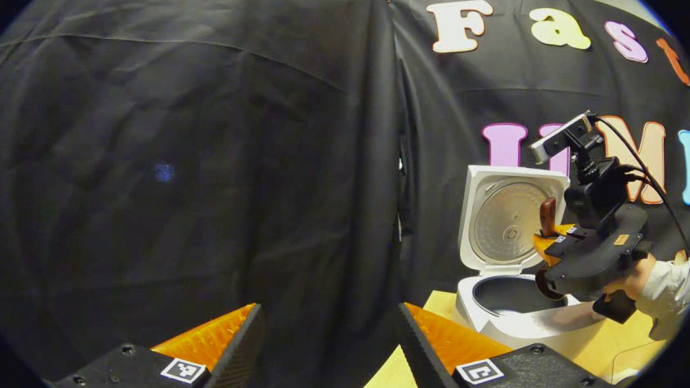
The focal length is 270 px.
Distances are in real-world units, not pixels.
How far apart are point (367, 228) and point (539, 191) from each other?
484 millimetres

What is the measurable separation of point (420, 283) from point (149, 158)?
3.055 feet

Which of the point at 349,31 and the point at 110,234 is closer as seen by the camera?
the point at 110,234

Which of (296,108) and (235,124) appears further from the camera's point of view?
(296,108)

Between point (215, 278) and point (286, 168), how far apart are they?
257mm

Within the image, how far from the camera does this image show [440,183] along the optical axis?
2.775ft

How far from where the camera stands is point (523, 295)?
1.490ft

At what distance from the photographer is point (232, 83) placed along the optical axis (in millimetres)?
343

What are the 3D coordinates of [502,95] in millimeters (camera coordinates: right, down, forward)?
(532, -370, 703)

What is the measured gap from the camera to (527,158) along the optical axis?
675 millimetres

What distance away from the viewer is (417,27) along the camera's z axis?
0.848m

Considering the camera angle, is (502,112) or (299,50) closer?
(299,50)

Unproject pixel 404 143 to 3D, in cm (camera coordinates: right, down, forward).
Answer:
(20.7, -19.7, 87.5)

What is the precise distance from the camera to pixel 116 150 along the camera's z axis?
0.754 ft

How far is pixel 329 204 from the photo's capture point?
1.966 feet

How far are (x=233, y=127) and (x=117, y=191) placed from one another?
206mm

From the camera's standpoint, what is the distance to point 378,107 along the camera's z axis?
76.5cm
